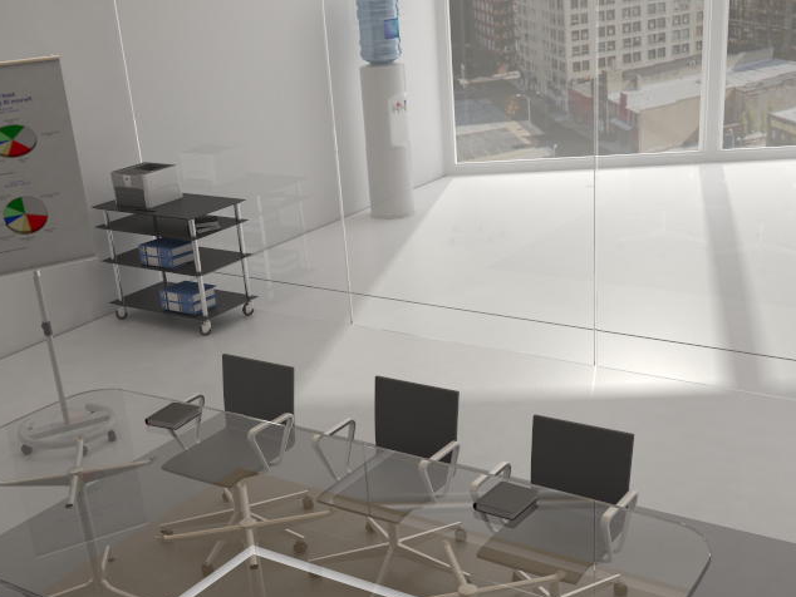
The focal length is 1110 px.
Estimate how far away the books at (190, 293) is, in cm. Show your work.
Opposite edges: (159, 291), (215, 292)
Physical span ≈ 39.9 cm
Span in pixels = √((215 − 159)² + (292 − 291)²) = 56 px
Distance = focal length × physical span ÷ span in pixels = 1110 × 39.9 ÷ 56 = 790.9 cm
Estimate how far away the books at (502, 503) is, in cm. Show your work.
Opposite edges: (479, 496), (530, 508)
Physical span ≈ 18.4 cm
Span in pixels = √((530 − 479)² + (508 − 496)²) = 52 px
Distance = focal length × physical span ÷ span in pixels = 1110 × 18.4 ÷ 52 = 392.8 cm
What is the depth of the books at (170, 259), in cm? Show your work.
Opposite edges: (139, 257), (194, 257)
Physical span ≈ 39.1 cm
Span in pixels = 194 − 139 = 55 px
Distance = focal length × physical span ÷ span in pixels = 1110 × 39.1 ÷ 55 = 789.1 cm
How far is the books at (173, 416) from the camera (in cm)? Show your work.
Opposite edges: (145, 424), (201, 407)
Physical span ≈ 25.2 cm
Span in pixels = √((201 − 145)² + (424 − 407)²) = 59 px
Distance = focal length × physical span ÷ span in pixels = 1110 × 25.2 ÷ 59 = 474.1 cm
